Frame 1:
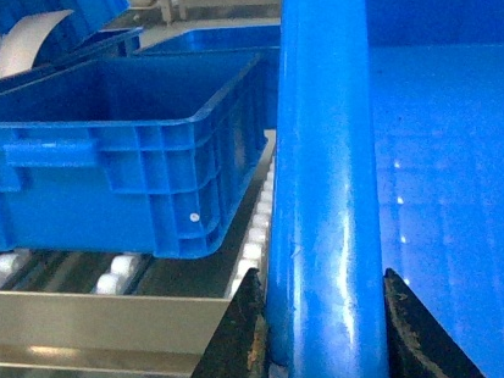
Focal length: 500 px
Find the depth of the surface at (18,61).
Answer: The surface at (18,61) appears at a camera distance of 85.2 centimetres.
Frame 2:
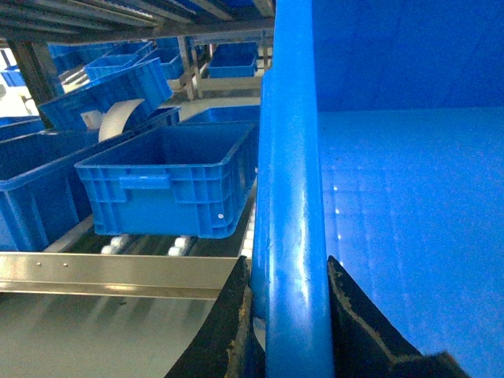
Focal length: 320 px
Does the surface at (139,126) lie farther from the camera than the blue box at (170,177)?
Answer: yep
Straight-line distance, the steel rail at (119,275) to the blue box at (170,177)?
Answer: The straight-line distance between the steel rail at (119,275) and the blue box at (170,177) is 20.8 centimetres.
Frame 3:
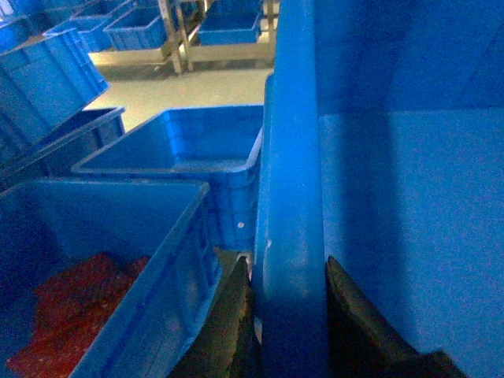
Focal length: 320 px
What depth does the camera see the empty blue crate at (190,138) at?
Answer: Looking through the camera, the empty blue crate at (190,138) is about 90.0 centimetres away.
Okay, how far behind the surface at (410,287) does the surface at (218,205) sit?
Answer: From the viewpoint, the surface at (218,205) is farther than the surface at (410,287) by approximately 28.8 centimetres.
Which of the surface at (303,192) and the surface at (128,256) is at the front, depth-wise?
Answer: The nearer to the camera, of the surface at (303,192) and the surface at (128,256), is the surface at (303,192).
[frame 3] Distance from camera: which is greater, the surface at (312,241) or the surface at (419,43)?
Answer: Between the surface at (312,241) and the surface at (419,43), the object deeper in the scene is the surface at (419,43).
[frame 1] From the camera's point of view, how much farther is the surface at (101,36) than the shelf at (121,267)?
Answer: The surface at (101,36) is more remote from the camera than the shelf at (121,267) by 75.4 centimetres.
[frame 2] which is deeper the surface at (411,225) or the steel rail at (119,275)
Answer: Between the surface at (411,225) and the steel rail at (119,275), the more distant from the lens is the steel rail at (119,275).
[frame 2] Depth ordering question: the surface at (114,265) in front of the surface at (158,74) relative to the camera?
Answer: yep
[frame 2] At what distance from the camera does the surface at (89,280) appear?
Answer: The z-distance from the camera to the surface at (89,280) is 60.4 centimetres.
